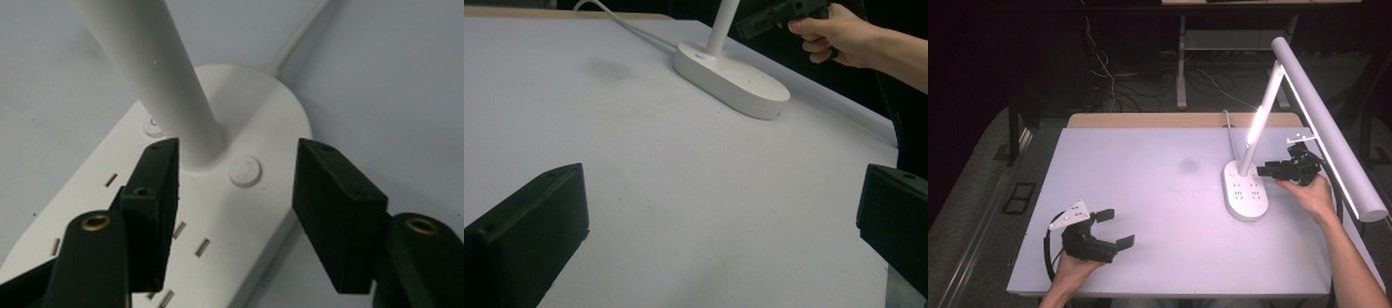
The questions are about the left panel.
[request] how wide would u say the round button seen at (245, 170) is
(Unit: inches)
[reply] 0.6 in, roughly.
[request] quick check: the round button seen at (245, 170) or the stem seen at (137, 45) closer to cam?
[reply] The stem is closer.
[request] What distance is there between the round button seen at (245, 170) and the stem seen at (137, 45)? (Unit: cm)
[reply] I'd say 7.6 cm.
